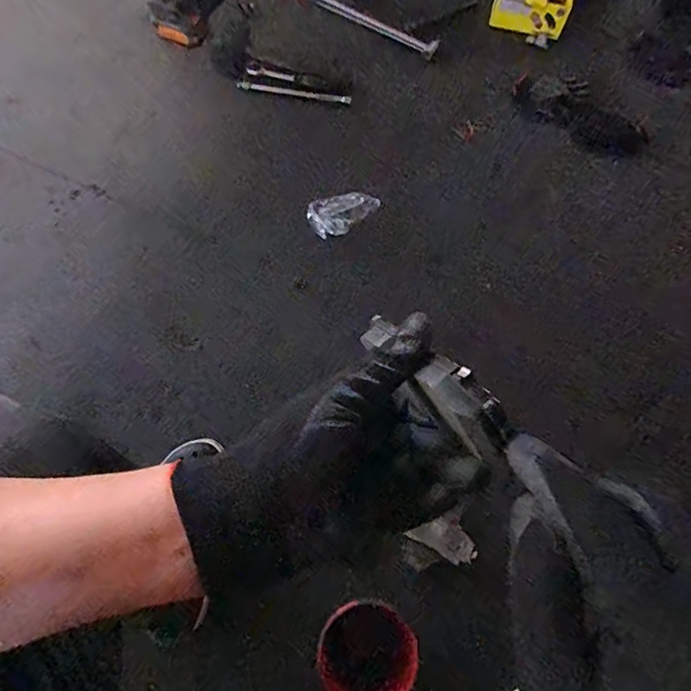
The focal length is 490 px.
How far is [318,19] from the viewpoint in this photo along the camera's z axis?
4.065 ft

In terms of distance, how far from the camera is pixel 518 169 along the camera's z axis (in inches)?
47.66

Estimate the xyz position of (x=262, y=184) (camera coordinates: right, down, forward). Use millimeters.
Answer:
(-214, -413, 1252)

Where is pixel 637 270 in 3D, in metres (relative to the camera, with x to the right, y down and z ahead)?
(0.658, -0.168, 1.099)

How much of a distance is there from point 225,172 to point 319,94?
0.297 meters

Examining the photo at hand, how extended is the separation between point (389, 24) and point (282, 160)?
45.8cm

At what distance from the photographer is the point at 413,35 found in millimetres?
1262

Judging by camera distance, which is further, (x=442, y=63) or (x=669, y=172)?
(x=442, y=63)

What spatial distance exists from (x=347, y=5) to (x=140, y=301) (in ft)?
3.027

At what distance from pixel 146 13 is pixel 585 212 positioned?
1.190 meters

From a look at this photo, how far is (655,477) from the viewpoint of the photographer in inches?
39.42

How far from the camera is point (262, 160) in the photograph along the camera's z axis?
48.45 inches

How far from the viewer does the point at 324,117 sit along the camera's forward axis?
3.974 feet

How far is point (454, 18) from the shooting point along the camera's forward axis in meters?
1.259

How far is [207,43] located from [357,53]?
372 millimetres

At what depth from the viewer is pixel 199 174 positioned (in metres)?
1.217

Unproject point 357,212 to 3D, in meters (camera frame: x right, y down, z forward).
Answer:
(0.026, -0.278, 1.022)

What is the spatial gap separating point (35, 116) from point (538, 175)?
1.276 metres

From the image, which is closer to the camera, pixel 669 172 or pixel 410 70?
pixel 669 172

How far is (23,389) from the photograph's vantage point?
1073mm
